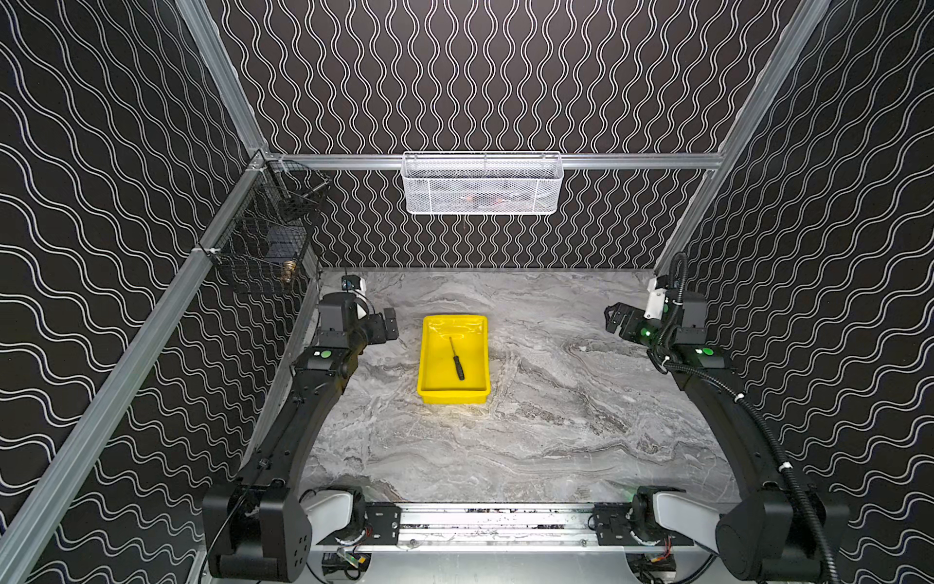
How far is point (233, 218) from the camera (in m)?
0.785
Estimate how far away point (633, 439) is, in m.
0.878
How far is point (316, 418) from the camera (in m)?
0.510
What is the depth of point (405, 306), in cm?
113.3
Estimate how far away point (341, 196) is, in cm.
105.7
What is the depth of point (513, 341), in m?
1.058
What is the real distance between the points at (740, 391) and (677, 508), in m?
0.233
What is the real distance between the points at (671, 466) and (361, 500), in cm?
69.0
